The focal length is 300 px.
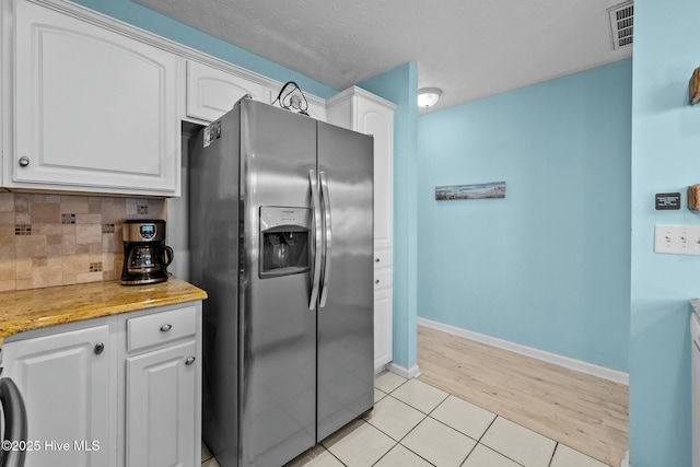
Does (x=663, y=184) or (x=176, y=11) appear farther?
(x=176, y=11)

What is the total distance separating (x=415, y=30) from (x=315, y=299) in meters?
1.91

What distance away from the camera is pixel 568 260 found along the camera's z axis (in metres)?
2.68

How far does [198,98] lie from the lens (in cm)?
178

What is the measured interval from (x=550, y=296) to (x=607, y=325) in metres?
0.44

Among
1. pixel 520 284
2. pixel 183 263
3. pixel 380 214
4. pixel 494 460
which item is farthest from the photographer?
pixel 520 284

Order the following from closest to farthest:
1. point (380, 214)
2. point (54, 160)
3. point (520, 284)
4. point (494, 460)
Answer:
point (54, 160) < point (494, 460) < point (380, 214) < point (520, 284)

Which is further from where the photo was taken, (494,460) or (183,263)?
(183,263)

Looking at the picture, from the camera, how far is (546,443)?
5.82ft

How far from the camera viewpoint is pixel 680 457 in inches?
56.1

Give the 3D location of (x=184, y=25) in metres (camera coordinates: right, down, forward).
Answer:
(-1.11, -1.40, 2.02)

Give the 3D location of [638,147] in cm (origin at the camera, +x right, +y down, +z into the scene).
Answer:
(146, -44, 152)

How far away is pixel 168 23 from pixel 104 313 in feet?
6.10

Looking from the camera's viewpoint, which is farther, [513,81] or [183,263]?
[513,81]

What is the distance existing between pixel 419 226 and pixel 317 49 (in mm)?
2263

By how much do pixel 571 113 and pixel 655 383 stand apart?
2.18 meters

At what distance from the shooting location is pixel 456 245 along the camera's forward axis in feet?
11.2

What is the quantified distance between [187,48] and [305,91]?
3.63ft

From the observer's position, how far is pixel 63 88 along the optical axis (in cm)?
137

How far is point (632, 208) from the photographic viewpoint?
1555 millimetres

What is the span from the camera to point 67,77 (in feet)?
4.51

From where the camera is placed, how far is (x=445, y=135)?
11.4 ft

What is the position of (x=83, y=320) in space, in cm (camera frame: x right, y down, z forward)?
(-103, 34, 116)
